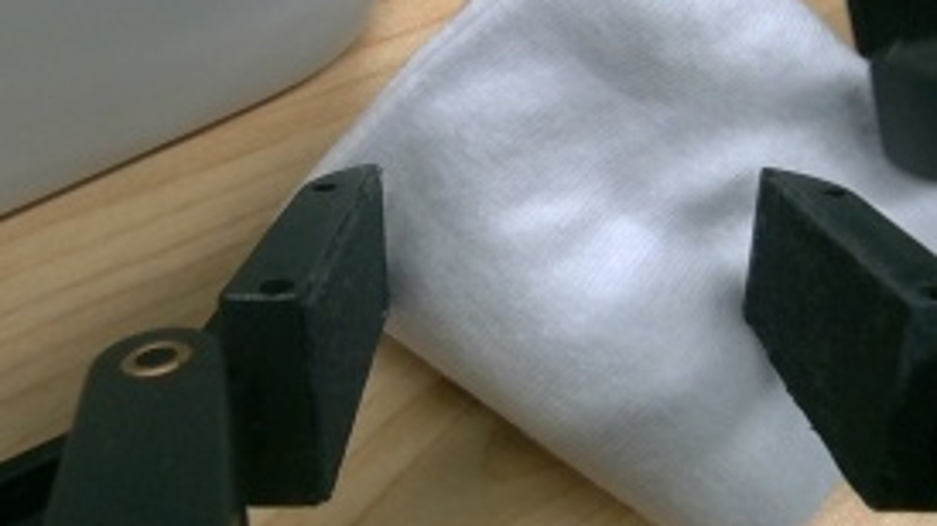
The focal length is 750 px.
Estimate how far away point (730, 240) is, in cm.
15.2
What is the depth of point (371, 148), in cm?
13.7
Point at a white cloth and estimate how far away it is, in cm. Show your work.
Position in the image: (634, 73)
Opposite edges: (505, 415), (820, 23)
Span in the image = √((820 − 505)² + (415 − 23)²) = 503 px
Real span ≈ 10.7 cm
Depth = focal length × real span / span in the image = 750 × 10.7 / 503 = 16.0 cm
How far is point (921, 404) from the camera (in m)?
0.08
